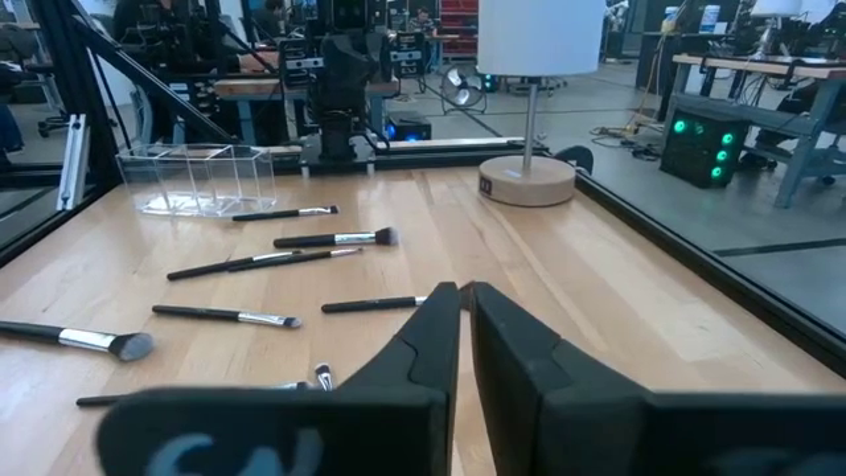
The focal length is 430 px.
- How much should the claw move across and up or down to aim at the silver-handled brush @ (130, 345) (centimeters)?
- 23.1 cm to the left / 13.3 cm down
- How much left-right adjustment before the fingers are lined up with the silver ferrule @ (95, 341) (centimeters)?
- 26.0 cm to the left
- What distance separates the silver ferrule @ (95, 341) from the camera (centimeters)?
- around 32.8 cm
